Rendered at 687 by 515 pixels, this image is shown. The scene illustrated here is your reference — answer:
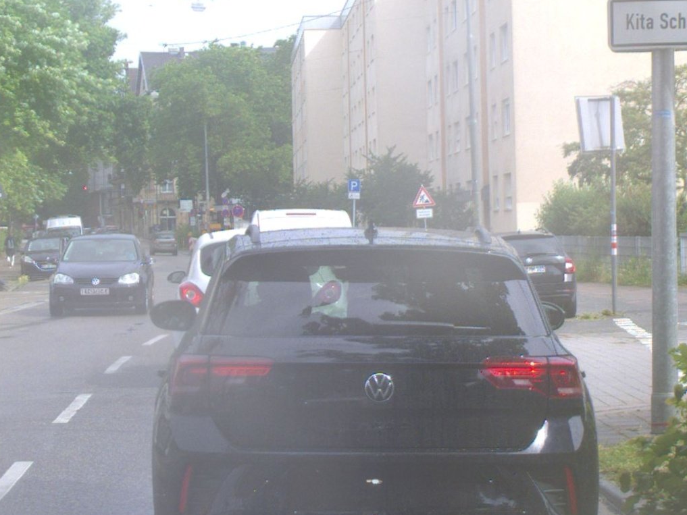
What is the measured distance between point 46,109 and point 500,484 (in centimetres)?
5827

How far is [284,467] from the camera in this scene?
8.72 meters

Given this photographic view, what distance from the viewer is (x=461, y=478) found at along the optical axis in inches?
341

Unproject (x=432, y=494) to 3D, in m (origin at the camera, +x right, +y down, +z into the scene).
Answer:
(0.33, 0.89, 8.72)

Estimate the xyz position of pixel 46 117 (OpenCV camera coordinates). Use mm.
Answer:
(-8432, -3976, 65669)

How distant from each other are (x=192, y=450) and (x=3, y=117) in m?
58.7

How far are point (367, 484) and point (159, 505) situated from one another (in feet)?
2.62

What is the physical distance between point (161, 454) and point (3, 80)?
5784cm

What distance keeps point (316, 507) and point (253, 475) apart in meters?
0.27

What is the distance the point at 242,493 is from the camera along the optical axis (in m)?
8.77

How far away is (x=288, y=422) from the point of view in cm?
879

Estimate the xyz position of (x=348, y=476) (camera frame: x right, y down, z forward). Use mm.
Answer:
(19, 817, 8672)

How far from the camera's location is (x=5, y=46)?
210ft

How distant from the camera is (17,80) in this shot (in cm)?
6584

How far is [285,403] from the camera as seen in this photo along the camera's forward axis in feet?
28.7

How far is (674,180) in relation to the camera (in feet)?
187

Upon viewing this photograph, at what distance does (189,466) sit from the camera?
8.75 m

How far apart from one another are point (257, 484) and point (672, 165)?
46.6 m
